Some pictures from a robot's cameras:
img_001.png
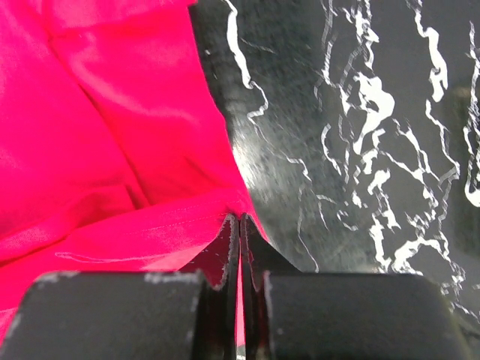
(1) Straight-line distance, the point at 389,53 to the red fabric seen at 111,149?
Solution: The direct distance between the point at 389,53 and the red fabric seen at 111,149 works out to 20.7 cm.
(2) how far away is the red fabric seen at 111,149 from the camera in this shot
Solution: The depth of the red fabric seen at 111,149 is 19.1 cm.
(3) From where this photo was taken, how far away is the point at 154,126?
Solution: The estimated depth of the point at 154,126 from the camera is 18.6 cm.
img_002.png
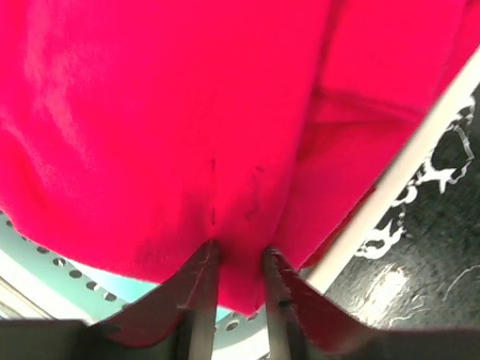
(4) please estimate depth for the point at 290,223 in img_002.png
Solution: The distance from the camera to the point at 290,223 in img_002.png is 13.5 cm.
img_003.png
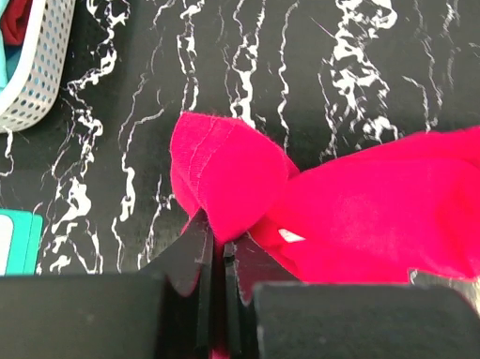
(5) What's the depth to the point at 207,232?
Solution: From where the picture was taken, the point at 207,232 is about 11.7 cm away.
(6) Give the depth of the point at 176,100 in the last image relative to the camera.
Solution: The camera depth at the point at 176,100 in the last image is 37.0 cm.
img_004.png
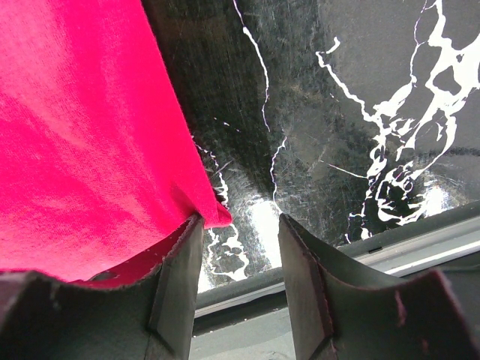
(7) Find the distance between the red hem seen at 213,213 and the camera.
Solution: The red hem seen at 213,213 lies at roughly 14.8 cm from the camera.
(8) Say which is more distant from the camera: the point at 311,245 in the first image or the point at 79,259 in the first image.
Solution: Seen from the camera, of the point at 311,245 in the first image and the point at 79,259 in the first image the further one is the point at 311,245 in the first image.
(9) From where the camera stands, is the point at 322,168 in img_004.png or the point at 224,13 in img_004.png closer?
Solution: Looking at the point at 322,168 in img_004.png and the point at 224,13 in img_004.png, what sits nearer the lens is the point at 224,13 in img_004.png.
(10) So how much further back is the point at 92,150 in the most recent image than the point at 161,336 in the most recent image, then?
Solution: The distance from the camera to the point at 92,150 in the most recent image exceeds that to the point at 161,336 in the most recent image by 4.1 cm.
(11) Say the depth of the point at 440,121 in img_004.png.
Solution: The camera depth at the point at 440,121 in img_004.png is 14.8 cm.
